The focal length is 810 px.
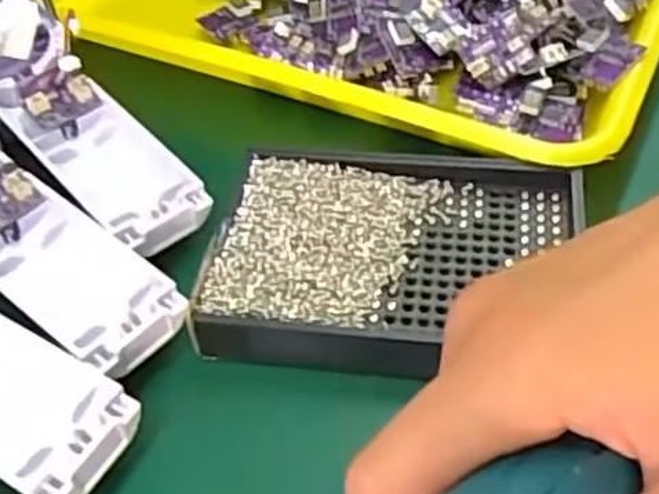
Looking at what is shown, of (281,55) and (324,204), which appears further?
(281,55)

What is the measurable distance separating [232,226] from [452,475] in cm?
15.8

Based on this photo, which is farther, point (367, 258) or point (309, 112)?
point (309, 112)

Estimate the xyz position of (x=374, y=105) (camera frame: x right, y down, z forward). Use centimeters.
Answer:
(1.9, -6.1, 34.9)

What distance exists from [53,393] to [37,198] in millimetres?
90

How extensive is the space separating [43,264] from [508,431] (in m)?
0.205

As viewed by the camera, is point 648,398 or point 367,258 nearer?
point 648,398

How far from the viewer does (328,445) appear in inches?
11.27

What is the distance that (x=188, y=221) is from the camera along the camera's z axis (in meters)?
0.319

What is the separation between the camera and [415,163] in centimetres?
32.5

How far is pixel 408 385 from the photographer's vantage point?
0.936 ft

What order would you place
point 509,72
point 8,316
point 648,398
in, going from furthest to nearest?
point 509,72
point 8,316
point 648,398

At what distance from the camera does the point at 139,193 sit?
330 mm

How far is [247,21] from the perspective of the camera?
0.414 meters

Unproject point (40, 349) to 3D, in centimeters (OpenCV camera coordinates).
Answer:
(-9.8, 3.5, 27.3)

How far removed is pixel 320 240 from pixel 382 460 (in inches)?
5.38

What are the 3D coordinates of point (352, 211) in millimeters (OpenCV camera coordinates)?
(9, -14, 315)

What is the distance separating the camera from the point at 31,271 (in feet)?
1.012

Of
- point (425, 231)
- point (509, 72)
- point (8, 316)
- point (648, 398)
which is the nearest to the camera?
point (648, 398)

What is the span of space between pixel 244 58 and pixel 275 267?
12.2 cm

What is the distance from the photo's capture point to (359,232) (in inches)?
12.17

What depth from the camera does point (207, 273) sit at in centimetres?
29.6

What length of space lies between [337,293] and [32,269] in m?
0.118
